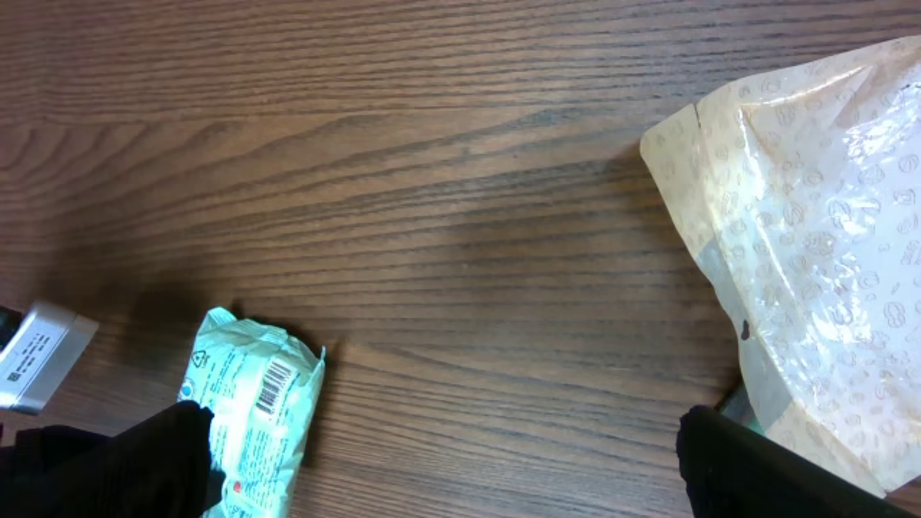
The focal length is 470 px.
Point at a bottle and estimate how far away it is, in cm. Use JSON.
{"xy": [46, 337], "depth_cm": 19.0}
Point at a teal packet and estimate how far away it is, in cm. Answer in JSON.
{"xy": [253, 373], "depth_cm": 23.6}
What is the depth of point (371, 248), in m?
0.243
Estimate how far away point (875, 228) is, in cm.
14.1
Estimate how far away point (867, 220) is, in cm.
14.1
